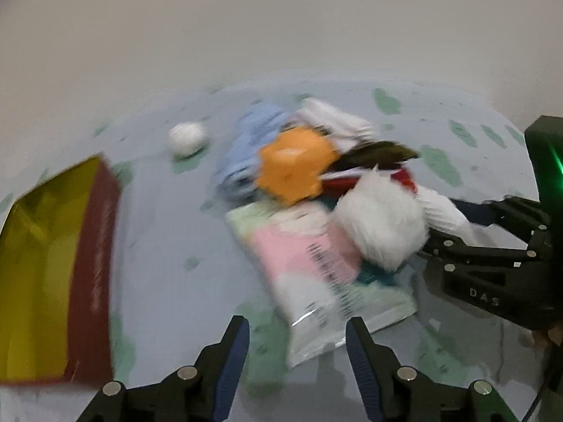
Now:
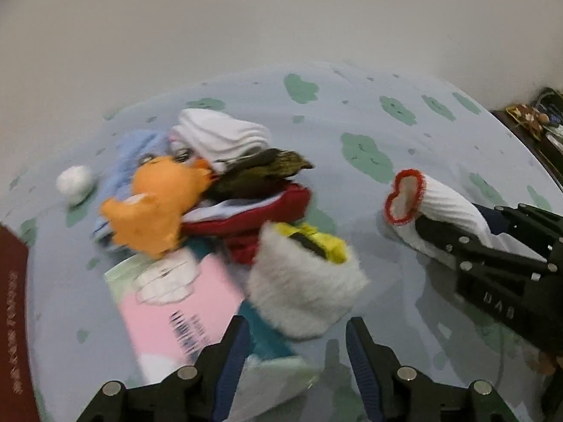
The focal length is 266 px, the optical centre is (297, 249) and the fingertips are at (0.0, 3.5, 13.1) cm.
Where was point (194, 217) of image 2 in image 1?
[333, 176]
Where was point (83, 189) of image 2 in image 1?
[198, 144]
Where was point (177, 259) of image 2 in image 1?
[311, 207]
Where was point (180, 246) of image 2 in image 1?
[316, 197]
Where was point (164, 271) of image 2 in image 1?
[300, 214]
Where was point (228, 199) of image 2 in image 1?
[356, 170]
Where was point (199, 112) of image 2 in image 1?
[321, 103]
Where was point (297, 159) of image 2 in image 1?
[408, 150]
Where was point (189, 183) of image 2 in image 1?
[328, 152]
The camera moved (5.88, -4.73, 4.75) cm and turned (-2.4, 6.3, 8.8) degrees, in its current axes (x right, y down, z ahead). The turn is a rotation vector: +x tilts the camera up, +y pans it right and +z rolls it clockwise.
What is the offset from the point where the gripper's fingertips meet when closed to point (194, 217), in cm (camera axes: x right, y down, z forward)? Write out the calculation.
Same point in image 1: (333, 176)
Lens distortion: too large to triangulate
Depth ≈ 15.7 cm
Right of the camera ≈ -6.5 cm
Down from the camera ≈ -2.0 cm
From the fingertips = (right, down, depth) − fingertips = (-6.5, -2.0, 15.7) − (0.0, 3.5, 13.1) = (-6.5, -5.5, 2.6) cm
If I closed now, would that point be between the fingertips? no
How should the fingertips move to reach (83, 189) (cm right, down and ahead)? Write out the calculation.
Same point in image 1: (198, 144)
Lens distortion: too large to triangulate
Depth ≈ 20.3 cm
Right of the camera ≈ -22.1 cm
Down from the camera ≈ -6.2 cm
From the fingertips = (right, down, depth) − fingertips = (-22.1, -6.2, 20.3) − (0.0, 3.5, 13.1) = (-22.1, -9.7, 7.2) cm
If I closed now, would that point be between the fingertips? no
